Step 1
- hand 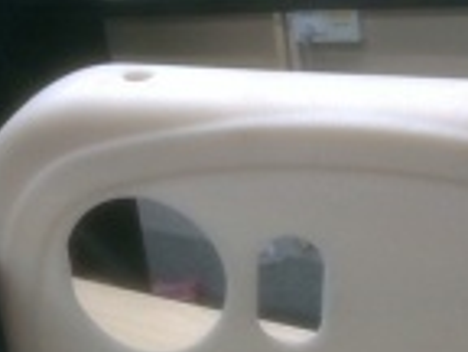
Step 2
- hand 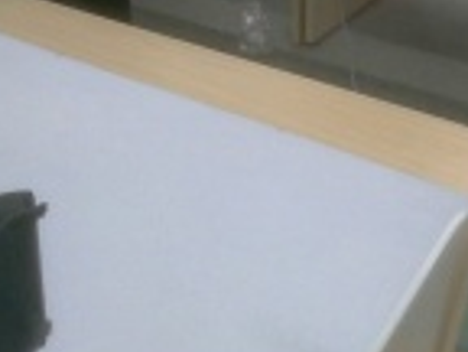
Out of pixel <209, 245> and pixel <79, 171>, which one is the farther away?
Pixel <79, 171>.

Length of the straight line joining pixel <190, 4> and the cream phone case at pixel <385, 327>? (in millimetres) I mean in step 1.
Approx. 1260 millimetres.

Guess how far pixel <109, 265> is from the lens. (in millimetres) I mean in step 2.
Approx. 360 millimetres.

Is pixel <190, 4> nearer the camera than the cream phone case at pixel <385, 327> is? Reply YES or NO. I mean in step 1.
NO.

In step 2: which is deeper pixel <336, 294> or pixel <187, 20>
Pixel <187, 20>.

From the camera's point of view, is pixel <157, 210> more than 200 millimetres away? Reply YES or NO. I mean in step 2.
YES.

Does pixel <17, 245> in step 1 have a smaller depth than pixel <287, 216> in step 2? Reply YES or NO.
YES.

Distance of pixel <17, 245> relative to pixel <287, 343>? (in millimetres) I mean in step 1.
Approx. 32 millimetres.

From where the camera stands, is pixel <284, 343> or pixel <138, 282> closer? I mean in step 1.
Pixel <284, 343>.

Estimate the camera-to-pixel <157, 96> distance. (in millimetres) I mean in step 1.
Approx. 72 millimetres.

